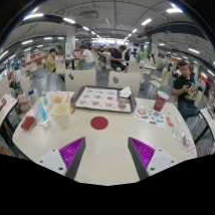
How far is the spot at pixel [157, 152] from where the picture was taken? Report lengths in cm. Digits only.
8.3
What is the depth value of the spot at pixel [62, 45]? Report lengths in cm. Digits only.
507.2
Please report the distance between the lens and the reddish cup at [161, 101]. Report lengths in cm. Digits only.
48.2
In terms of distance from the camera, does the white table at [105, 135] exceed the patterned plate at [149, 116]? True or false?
false
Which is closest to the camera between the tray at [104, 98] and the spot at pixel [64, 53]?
tray at [104, 98]
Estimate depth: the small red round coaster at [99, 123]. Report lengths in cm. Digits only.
44.1
